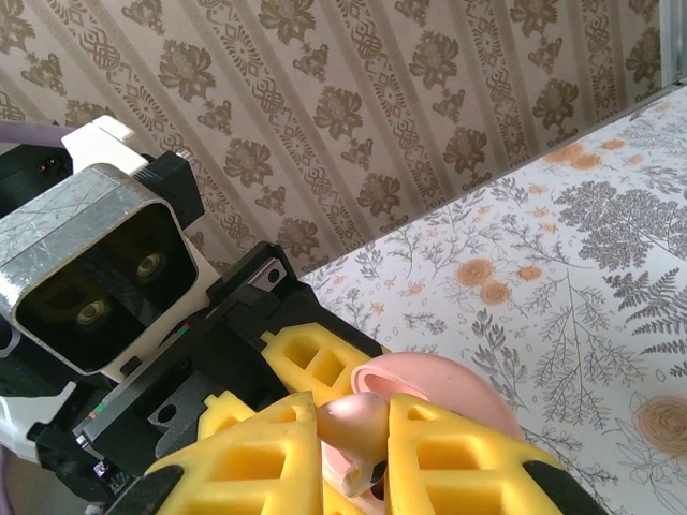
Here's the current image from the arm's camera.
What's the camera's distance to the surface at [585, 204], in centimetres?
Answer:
44.6cm.
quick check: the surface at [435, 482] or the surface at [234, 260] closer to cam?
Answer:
The surface at [435, 482].
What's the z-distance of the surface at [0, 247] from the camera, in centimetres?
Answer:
9.1cm.
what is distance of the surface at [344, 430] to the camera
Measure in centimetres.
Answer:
8.1cm.
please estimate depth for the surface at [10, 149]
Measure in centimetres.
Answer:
15.4cm.
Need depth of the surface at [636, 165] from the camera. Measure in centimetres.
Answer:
45.4cm.
